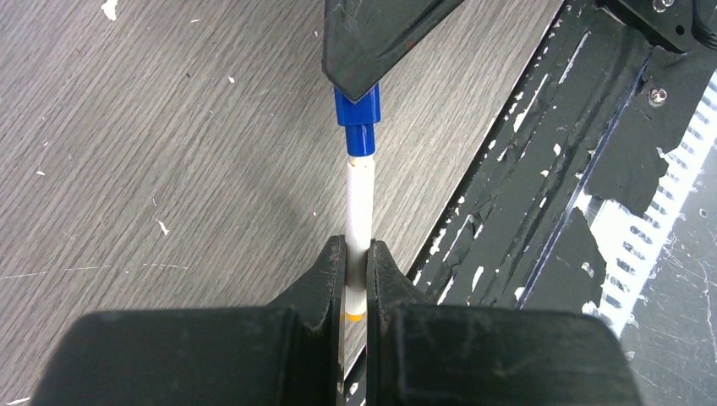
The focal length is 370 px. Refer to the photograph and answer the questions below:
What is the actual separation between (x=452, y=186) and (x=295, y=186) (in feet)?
0.276

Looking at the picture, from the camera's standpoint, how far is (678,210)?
0.222m

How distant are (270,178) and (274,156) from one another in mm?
12

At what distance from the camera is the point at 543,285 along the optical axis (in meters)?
0.204

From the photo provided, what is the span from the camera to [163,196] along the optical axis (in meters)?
0.172

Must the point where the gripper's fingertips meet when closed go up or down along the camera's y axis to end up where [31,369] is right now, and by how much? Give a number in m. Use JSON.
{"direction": "down", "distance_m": 0.054}

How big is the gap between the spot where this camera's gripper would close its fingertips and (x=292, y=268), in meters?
0.046

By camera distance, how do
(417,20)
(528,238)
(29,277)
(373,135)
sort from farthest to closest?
(528,238), (29,277), (373,135), (417,20)

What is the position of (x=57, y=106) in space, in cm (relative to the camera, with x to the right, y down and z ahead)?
(-13.7, -4.5, 16.5)

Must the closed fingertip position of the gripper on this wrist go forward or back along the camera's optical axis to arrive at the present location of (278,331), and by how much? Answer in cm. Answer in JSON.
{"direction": "back", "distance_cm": 11.4}

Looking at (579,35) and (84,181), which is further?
(579,35)

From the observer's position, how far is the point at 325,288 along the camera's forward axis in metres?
0.091

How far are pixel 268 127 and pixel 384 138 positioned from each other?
0.195ft

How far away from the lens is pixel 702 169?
0.226 metres

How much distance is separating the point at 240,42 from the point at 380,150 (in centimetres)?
8.8

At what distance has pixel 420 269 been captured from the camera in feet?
0.636

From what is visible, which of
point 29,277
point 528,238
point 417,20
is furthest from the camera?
point 528,238

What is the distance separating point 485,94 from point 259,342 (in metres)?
0.203

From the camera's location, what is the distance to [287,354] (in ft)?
0.122

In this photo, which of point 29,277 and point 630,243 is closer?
point 29,277

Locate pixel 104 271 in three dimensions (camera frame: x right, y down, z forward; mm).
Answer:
(-117, 31, 166)

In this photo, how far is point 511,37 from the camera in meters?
0.208

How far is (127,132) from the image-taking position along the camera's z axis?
6.68 inches

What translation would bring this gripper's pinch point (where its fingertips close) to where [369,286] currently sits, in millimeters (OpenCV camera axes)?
(5, 3, -54)

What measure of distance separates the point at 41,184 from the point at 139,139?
46 millimetres

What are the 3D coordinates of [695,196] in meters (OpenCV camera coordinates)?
(0.209, -0.005, 0.224)

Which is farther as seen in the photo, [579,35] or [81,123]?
[579,35]
